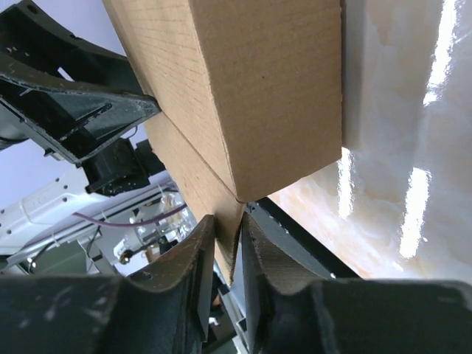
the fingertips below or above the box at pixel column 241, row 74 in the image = below
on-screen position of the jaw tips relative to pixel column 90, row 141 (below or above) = below
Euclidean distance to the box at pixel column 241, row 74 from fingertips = 0.08 m
